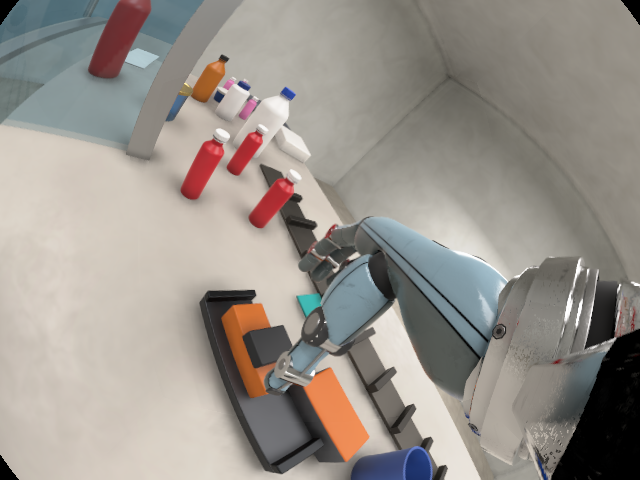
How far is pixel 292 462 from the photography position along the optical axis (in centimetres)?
15.9

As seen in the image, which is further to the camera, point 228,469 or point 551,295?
point 228,469

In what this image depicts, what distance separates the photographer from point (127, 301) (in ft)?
0.616

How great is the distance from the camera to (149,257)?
0.241 m

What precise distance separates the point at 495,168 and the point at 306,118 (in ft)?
8.733

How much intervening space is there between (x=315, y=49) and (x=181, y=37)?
254.4 centimetres

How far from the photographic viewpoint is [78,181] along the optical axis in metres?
0.195

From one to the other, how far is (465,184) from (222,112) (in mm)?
3138

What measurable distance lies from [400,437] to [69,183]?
0.672 metres

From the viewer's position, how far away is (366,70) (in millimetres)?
2411

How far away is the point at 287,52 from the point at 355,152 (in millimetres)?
2085

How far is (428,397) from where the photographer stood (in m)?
0.454

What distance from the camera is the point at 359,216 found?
12.339 ft

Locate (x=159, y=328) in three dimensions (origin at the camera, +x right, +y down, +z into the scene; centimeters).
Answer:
(-17.7, 9.7, 20.0)

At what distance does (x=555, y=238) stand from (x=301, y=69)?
370.7 cm

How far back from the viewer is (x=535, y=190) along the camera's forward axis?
2049 millimetres

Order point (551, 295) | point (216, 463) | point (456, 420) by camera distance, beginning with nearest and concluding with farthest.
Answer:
point (551, 295) < point (216, 463) < point (456, 420)

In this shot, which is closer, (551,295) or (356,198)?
(551,295)

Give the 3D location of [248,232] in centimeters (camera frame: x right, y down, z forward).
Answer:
(-13.3, -1.4, 41.7)

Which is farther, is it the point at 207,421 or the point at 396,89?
the point at 396,89

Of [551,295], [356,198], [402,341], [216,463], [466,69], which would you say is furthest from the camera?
[356,198]

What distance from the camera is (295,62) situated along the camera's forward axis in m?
2.027

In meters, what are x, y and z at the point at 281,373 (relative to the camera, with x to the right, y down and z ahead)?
(-0.022, 0.077, 0.118)
